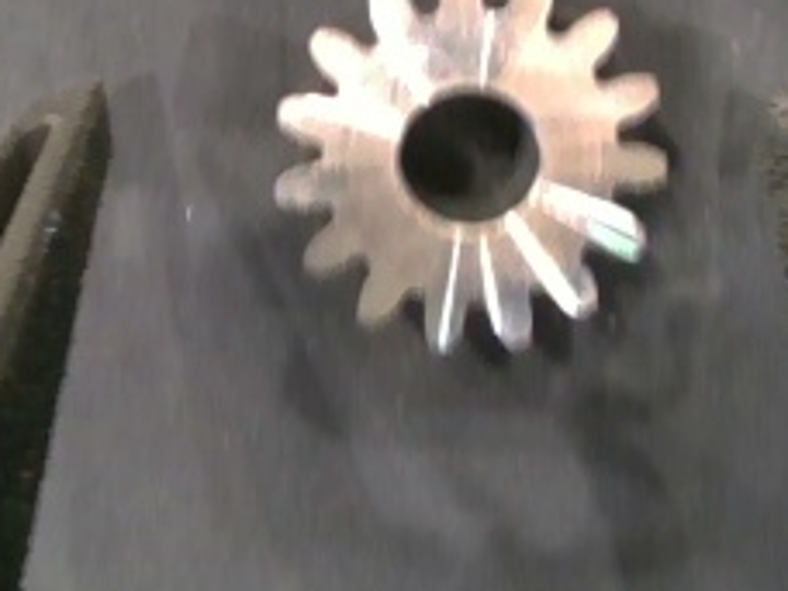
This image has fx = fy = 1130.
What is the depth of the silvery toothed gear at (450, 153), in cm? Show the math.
True size ≈ 3.7 cm
Edges: (319, 153), (661, 153)
Apparent size = 661 − 319 = 342 px
Depth = focal length × true size / apparent size = 1130 × 3.7 / 342 = 12.2 cm
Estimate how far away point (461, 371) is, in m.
0.151
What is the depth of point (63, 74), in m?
0.147
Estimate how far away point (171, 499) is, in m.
0.156
